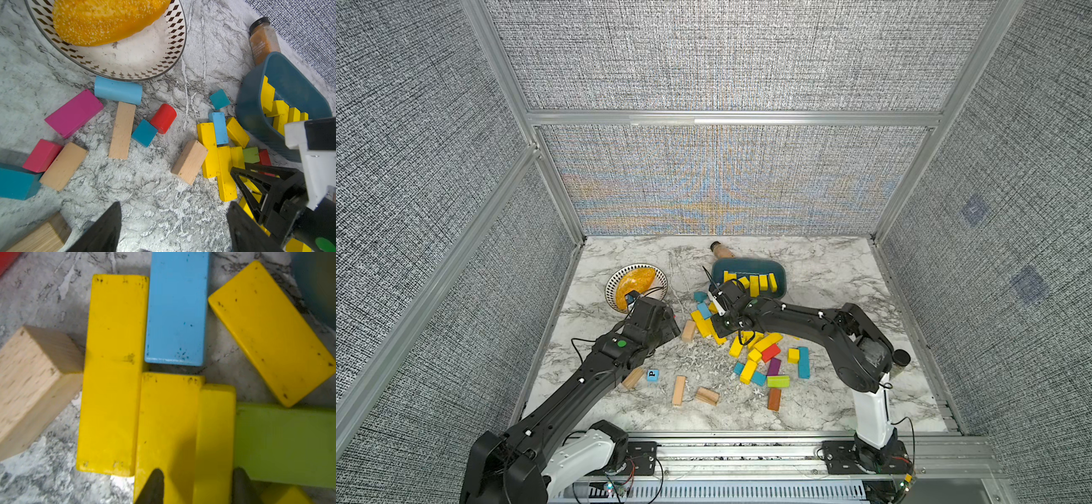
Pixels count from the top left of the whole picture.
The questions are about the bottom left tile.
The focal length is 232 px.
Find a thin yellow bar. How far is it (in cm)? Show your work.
Position in the image: (213, 438)
Edges: (194, 471), (231, 473)
Apparent span = sqrt((231 - 194)^2 + (473 - 471)^2) = 37 px
Physical span: about 1.5 cm
Distance from the camera = focal length * physical span / apparent span = 232 * 1.5 / 37 = 9.4 cm
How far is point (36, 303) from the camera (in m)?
0.138
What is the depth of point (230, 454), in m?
0.092
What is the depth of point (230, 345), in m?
0.122
